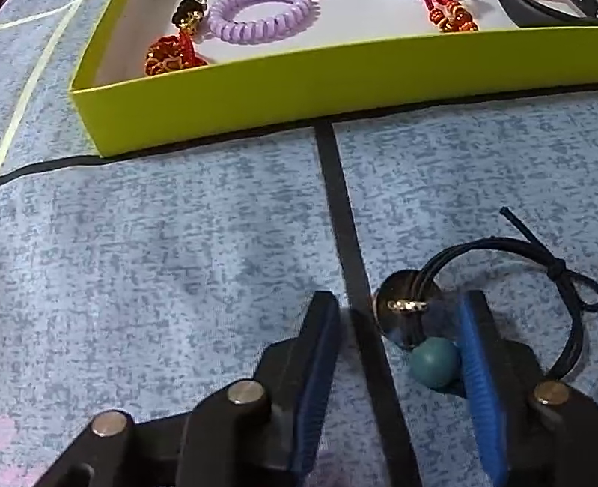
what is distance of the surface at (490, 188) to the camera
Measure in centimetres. 14.4
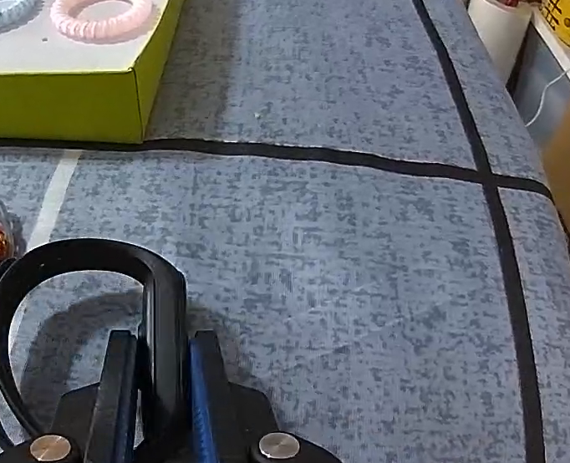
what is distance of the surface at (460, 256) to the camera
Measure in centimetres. 16.4
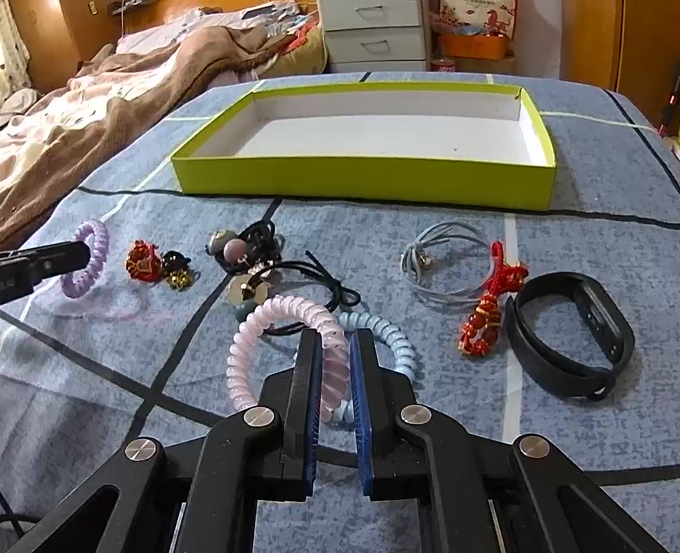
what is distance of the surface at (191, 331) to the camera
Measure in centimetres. 18.6
